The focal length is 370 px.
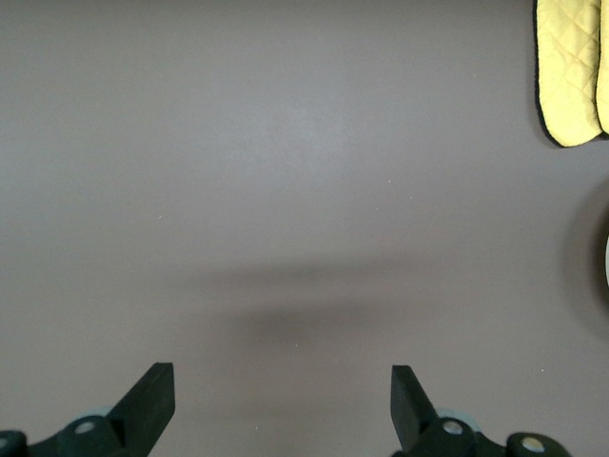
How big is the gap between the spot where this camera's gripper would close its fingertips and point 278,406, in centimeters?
46.1

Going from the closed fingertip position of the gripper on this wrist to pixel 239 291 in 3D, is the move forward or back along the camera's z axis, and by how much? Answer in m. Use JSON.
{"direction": "forward", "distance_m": 0.390}

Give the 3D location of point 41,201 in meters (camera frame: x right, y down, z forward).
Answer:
(-0.390, -0.046, 0.535)

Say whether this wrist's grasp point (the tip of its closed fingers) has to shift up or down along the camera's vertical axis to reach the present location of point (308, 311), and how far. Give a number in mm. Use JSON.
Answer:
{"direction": "down", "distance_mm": 57}

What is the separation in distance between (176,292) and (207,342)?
0.09 metres

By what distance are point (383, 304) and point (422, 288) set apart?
0.202ft

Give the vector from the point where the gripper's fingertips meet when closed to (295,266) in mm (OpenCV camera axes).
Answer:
(-8, -13, 386)

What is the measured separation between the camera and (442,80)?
0.52m

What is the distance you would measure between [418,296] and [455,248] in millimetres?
91

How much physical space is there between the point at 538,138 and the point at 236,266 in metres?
0.48

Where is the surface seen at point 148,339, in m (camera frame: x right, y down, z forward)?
(-0.242, 0.163, 0.560)

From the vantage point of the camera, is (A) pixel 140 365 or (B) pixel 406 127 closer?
(B) pixel 406 127

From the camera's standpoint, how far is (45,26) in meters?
0.51

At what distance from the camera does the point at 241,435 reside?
0.58 meters

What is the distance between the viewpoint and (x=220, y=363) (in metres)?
0.57

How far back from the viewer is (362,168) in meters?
0.54

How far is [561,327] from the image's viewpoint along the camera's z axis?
0.57 metres

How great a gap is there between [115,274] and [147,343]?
11.5 cm

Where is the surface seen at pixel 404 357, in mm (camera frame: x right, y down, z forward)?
(150, 193, 567)

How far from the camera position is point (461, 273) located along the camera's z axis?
0.55 m

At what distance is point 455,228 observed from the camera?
546 millimetres

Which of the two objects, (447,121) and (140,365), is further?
(140,365)

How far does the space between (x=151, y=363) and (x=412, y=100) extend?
1.815 feet

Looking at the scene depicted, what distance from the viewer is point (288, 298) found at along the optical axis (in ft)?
1.82

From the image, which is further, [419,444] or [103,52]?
[103,52]
